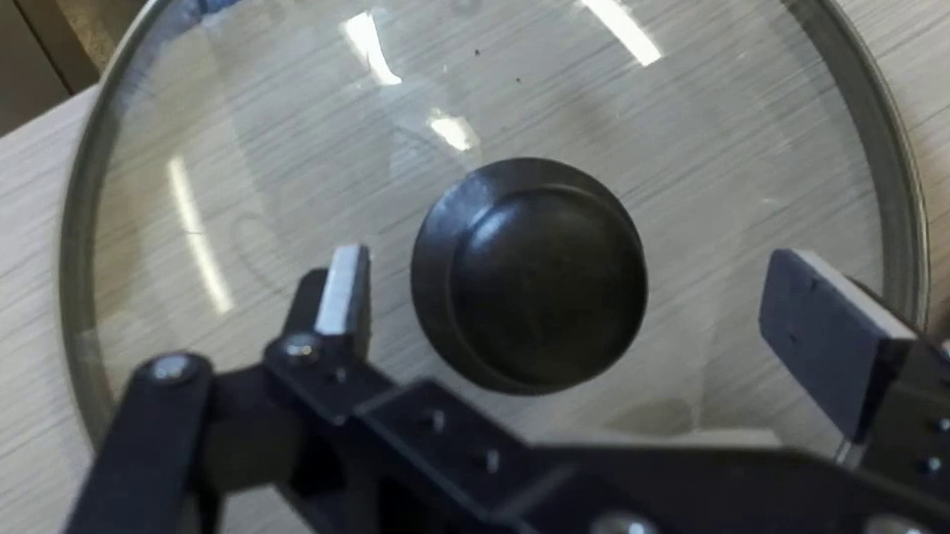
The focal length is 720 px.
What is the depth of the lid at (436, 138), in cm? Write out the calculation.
Real size ≈ 24.1 cm
Opposite edges: (87, 130), (908, 151)
Apparent size = √((908 − 87)² + (151 − 130)²) = 821 px
Depth = focal length × real size / apparent size = 720 × 24.1 / 821 = 21.1 cm
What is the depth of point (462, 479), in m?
0.08
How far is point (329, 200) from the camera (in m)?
0.21
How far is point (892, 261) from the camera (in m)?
0.22
